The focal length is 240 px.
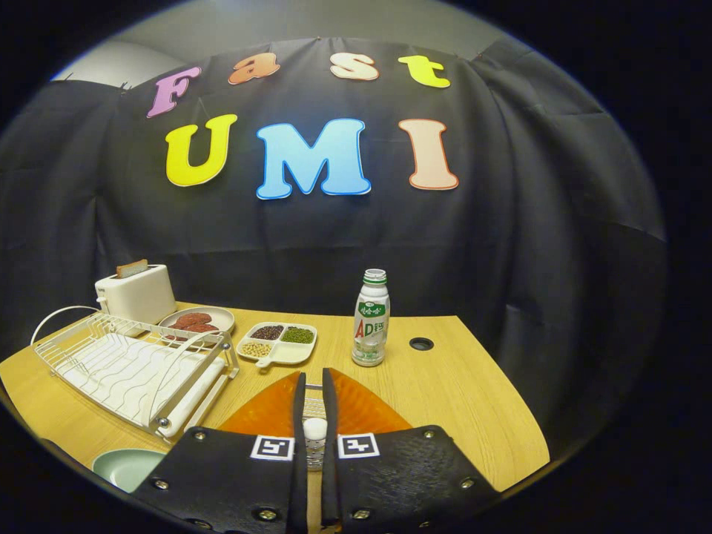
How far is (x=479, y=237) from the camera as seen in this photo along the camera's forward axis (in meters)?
0.718

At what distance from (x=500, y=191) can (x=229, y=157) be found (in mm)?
882

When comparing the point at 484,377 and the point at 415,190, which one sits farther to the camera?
the point at 415,190

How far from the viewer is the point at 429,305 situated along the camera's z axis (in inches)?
29.95

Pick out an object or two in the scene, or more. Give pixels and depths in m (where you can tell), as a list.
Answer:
- bench [466,393]: 0.316 m
- empty rack [133,367]: 0.269 m
- white spoon handle [314,437]
- green plate [125,467]
- bottle [371,319]: 0.385 m

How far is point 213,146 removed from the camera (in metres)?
0.614

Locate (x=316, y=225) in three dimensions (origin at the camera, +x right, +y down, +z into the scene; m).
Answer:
(-0.114, -0.142, 0.697)

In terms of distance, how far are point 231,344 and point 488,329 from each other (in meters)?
0.791

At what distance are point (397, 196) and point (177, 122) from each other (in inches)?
34.56

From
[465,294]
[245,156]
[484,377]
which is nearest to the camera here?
[484,377]

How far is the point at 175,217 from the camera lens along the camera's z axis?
647 mm

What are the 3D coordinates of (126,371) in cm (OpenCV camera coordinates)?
(-41.2, 22.1, 25.1)

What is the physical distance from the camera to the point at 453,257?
0.733 metres

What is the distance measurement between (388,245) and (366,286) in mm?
355

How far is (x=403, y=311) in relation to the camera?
0.760 m

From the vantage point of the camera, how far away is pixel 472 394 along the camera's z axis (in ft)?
1.014

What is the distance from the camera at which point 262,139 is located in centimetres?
62.9

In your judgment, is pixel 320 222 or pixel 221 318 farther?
pixel 320 222
